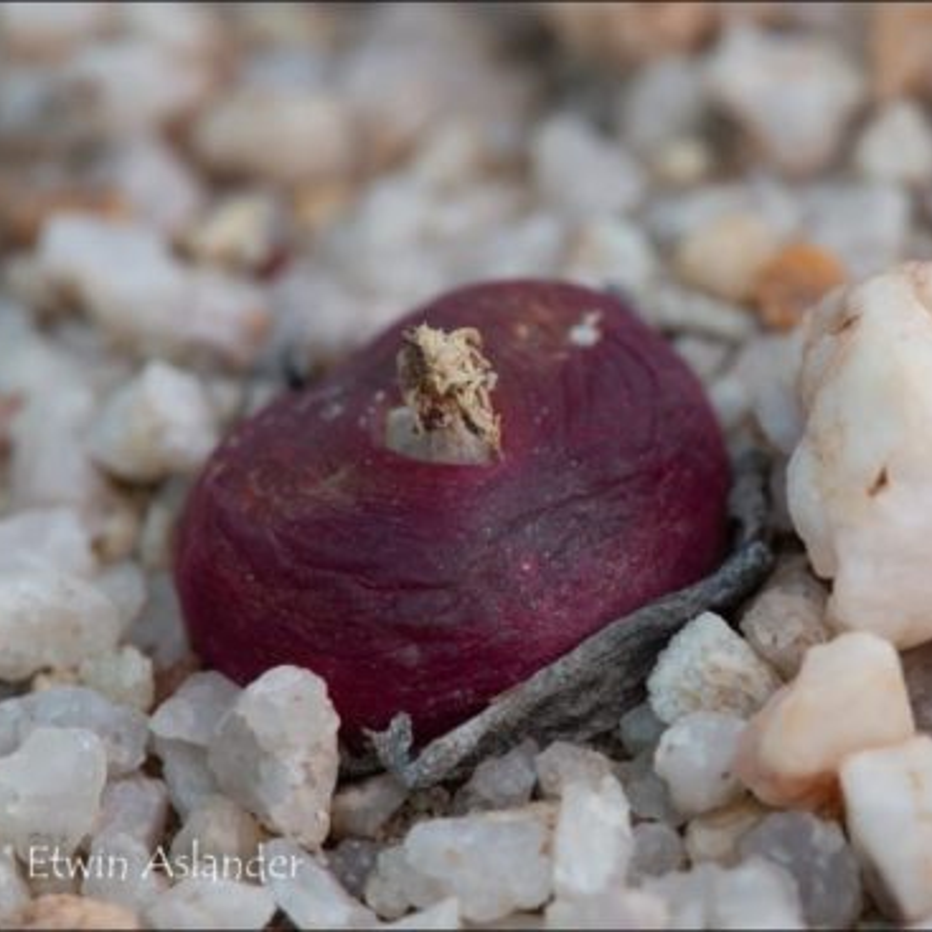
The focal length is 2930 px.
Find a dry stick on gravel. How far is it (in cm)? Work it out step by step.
Position in the image: (592, 664)
Edges: (410, 785), (765, 537)
Apparent size = √((765 - 410)² + (785 - 537)²) = 433 px
Physical size ≈ 1.5 cm
Depth = focal length · physical size / apparent size = 2930 · 1.5 / 433 = 10.2 cm
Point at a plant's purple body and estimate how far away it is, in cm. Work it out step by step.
Position in the image: (455, 532)
Edges: (186, 623), (709, 415)
Apparent size = √((709 - 186)² + (623 - 415)²) = 563 px
Physical size ≈ 2.0 cm
Depth = focal length · physical size / apparent size = 2930 · 2.0 / 563 = 10.4 cm
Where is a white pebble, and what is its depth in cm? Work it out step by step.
Position in the image: (151, 290)
Edges: (41, 239), (260, 344)
Apparent size = √((260 - 41)² + (344 - 239)²) = 243 px
Physical size ≈ 1.0 cm
Depth = focal length · physical size / apparent size = 2930 · 1.0 / 243 = 12.1 cm
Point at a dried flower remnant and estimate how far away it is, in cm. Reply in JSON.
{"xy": [448, 394], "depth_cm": 10.3}
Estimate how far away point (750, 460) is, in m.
0.113
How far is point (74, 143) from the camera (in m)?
0.135
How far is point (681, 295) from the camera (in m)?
0.124
